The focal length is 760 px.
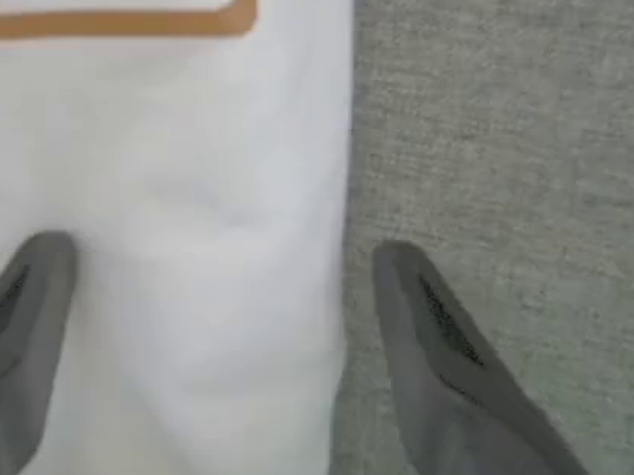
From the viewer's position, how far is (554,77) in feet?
0.363

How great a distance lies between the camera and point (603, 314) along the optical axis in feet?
0.358

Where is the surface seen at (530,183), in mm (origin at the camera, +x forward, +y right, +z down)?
(111, 29, -8)

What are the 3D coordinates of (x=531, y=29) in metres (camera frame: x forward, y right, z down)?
(0.111, 0.030, -0.029)

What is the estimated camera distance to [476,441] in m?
0.079

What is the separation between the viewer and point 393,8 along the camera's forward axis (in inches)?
4.50

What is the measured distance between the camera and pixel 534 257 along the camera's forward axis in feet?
0.362

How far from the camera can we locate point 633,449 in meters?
0.109

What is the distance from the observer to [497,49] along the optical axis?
112mm

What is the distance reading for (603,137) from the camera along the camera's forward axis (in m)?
0.109

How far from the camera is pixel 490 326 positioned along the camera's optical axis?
0.111 metres

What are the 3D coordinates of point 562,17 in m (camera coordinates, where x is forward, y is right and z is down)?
(0.111, 0.034, -0.031)
